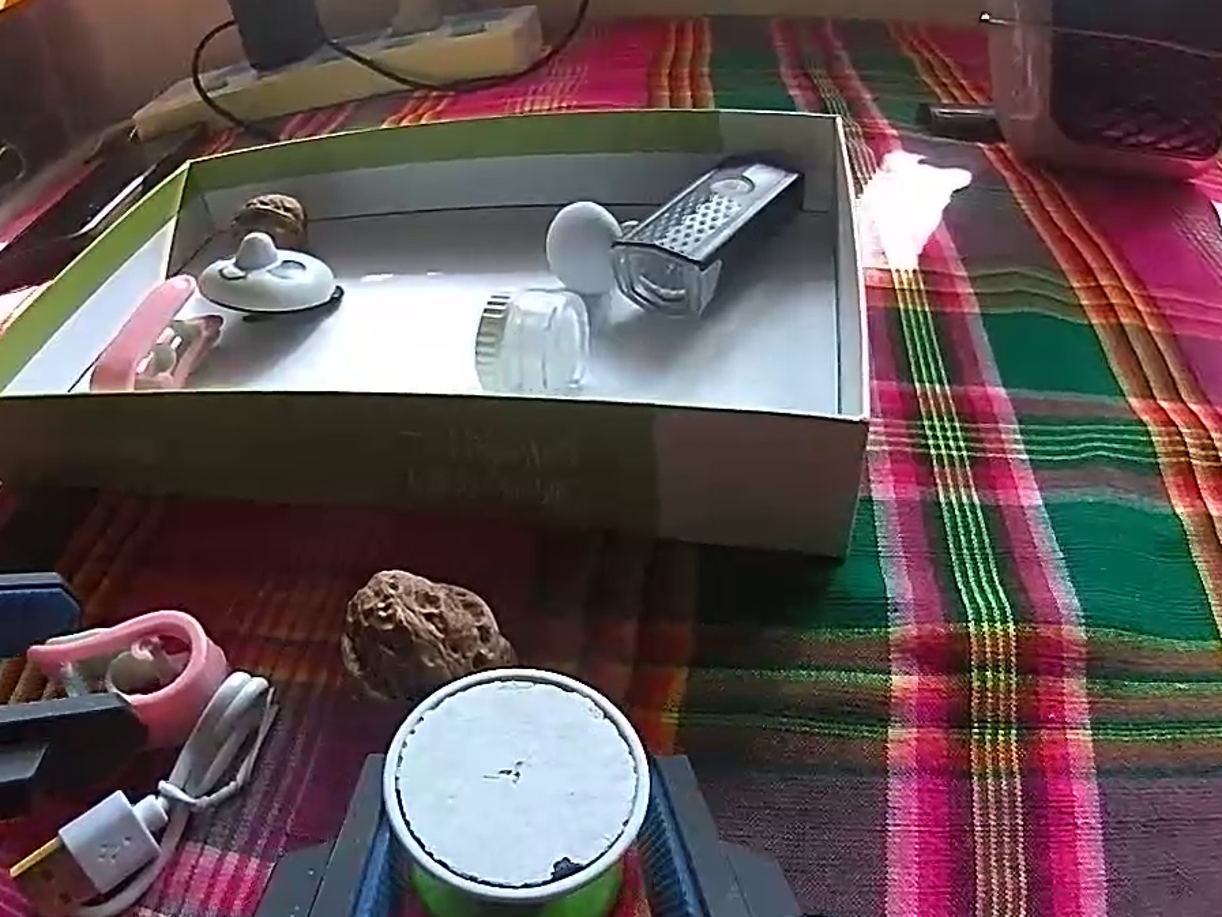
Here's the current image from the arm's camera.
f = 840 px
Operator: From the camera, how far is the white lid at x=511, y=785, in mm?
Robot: 102 mm
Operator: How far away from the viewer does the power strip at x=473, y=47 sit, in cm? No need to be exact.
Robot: 39 cm
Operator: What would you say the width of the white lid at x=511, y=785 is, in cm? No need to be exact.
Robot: 3 cm
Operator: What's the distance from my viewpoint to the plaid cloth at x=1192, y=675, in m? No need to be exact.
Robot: 0.12 m
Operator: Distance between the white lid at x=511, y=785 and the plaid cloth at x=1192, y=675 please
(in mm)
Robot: 133 mm
